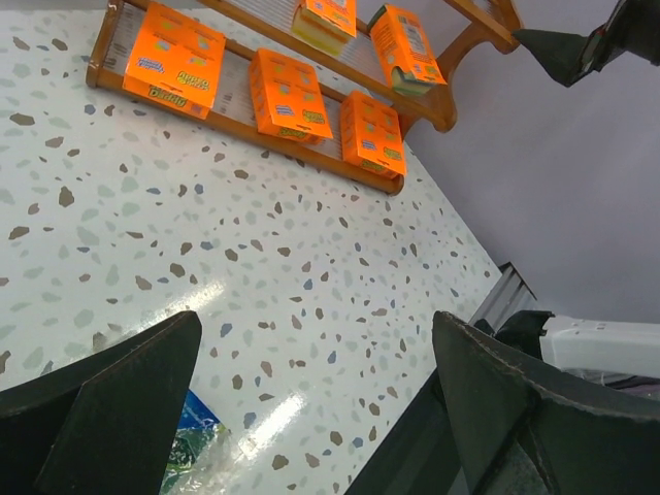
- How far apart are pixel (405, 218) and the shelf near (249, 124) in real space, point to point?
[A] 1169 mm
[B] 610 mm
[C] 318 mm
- C
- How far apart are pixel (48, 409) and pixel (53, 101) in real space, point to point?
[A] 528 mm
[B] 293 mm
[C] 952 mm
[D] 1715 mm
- A
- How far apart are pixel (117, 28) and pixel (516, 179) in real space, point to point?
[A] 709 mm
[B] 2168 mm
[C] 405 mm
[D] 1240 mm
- A
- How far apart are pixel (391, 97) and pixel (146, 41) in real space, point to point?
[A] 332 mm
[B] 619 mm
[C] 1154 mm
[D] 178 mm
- A
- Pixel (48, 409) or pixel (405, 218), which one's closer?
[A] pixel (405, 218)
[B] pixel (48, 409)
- B
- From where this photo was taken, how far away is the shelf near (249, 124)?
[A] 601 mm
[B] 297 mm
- A
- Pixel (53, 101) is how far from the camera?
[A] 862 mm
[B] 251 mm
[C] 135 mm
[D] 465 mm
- D
